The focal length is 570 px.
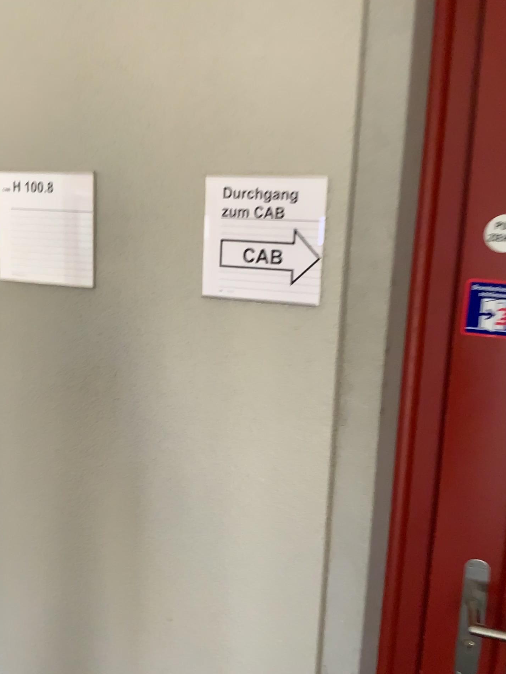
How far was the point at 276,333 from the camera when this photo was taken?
3.22 feet

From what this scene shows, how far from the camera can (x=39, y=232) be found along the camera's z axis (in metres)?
1.10

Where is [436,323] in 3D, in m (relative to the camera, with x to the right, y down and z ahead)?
(0.31, -0.02, 0.97)

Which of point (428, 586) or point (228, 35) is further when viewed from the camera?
point (428, 586)

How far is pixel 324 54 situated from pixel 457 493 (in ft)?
2.48

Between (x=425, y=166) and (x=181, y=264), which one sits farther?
(x=181, y=264)

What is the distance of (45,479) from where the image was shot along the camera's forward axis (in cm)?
117

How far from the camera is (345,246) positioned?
36.3 inches

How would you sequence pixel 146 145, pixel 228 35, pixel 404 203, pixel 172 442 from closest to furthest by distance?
pixel 404 203, pixel 228 35, pixel 146 145, pixel 172 442

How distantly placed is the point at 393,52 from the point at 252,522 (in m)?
0.81

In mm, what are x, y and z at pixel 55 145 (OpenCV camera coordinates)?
(-369, -360, 1061)

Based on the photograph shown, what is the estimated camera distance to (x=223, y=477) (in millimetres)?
1049

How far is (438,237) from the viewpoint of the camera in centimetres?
95

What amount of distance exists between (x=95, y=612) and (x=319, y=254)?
862 mm

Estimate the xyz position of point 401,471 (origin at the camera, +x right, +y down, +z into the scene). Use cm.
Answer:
(26, 24, 102)

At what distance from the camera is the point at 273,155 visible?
0.94m

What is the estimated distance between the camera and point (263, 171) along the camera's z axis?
95 centimetres

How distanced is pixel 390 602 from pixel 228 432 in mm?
440

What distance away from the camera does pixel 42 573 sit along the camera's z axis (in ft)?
3.96

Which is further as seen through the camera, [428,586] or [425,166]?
[428,586]

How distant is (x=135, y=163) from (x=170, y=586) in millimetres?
804

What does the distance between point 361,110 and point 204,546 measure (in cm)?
81

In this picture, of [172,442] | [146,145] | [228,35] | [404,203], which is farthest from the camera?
[172,442]
